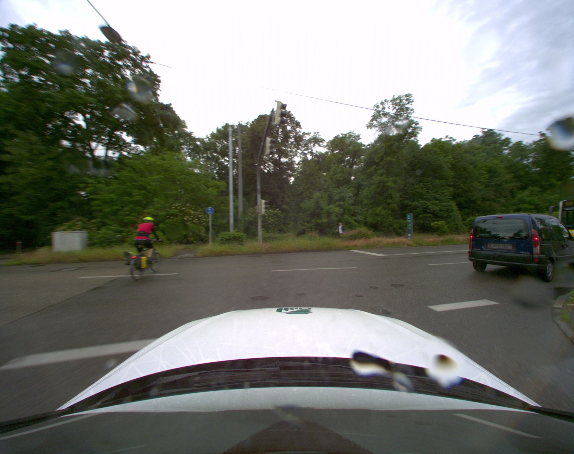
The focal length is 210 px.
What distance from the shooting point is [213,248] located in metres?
12.0

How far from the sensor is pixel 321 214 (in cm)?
1992

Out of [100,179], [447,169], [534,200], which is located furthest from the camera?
[534,200]

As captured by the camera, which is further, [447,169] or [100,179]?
[447,169]

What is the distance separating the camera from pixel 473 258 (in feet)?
21.4

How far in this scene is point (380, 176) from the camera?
2196cm

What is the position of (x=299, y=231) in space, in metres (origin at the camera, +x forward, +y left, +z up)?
(20.66, -0.86, -0.58)

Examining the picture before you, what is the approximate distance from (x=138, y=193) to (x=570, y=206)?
29268 mm

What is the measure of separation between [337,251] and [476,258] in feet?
24.7

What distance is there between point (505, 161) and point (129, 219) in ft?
172

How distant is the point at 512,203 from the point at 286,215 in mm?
28314

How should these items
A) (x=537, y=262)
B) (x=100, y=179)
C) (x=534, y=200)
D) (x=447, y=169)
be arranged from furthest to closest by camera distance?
(x=534, y=200) → (x=447, y=169) → (x=100, y=179) → (x=537, y=262)

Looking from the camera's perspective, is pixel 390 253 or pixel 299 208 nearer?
pixel 390 253

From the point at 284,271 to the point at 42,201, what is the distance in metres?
21.4

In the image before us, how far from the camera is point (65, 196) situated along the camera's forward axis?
16.9 m

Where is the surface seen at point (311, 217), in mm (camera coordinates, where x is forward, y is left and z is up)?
(21006, -2001, 798)

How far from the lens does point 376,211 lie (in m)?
21.7

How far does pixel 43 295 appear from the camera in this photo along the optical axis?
16.3 feet

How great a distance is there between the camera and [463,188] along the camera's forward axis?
2652cm

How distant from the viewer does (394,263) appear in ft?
27.5

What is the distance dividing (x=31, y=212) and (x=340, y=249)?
2226cm

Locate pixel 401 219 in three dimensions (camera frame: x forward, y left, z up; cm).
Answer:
(2207, -1135, 63)
